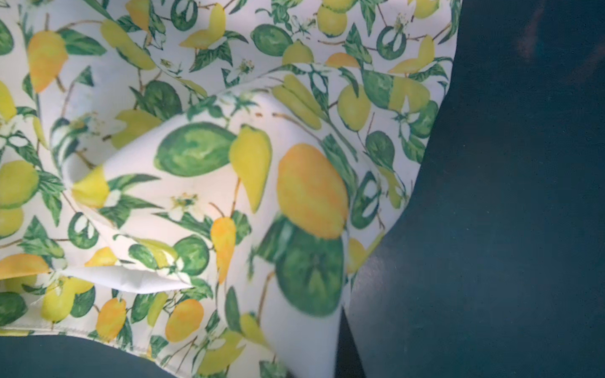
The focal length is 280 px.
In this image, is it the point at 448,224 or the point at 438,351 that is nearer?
the point at 448,224

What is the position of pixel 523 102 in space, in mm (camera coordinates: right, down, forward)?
(146, -54, 173)

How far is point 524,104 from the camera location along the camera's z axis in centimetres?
17.3

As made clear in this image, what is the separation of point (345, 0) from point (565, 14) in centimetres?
14.2

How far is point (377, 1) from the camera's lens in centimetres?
16.0

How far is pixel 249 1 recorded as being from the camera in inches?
6.52

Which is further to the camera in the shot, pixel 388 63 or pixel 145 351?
pixel 145 351

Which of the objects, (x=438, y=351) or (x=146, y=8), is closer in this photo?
(x=146, y=8)

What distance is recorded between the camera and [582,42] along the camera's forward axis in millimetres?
163

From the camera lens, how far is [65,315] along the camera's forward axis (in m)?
0.197

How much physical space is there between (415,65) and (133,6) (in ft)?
0.579

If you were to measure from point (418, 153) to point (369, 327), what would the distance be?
0.121 m

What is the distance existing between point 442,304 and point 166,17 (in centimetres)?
25.6

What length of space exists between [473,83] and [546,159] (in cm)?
7.0

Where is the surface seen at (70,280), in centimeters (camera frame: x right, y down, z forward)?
(-14.6, 5.2, 19.3)

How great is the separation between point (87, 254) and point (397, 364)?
215mm

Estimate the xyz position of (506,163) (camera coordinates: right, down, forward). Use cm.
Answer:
(13.7, -1.7, 18.1)

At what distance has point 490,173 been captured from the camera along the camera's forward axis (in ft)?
0.601

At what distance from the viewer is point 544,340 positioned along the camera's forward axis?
20.7cm

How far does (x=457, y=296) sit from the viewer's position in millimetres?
202

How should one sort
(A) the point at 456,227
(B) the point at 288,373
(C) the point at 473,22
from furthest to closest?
(A) the point at 456,227
(C) the point at 473,22
(B) the point at 288,373

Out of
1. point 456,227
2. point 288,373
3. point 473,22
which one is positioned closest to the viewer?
point 288,373

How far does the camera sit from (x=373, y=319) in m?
0.208
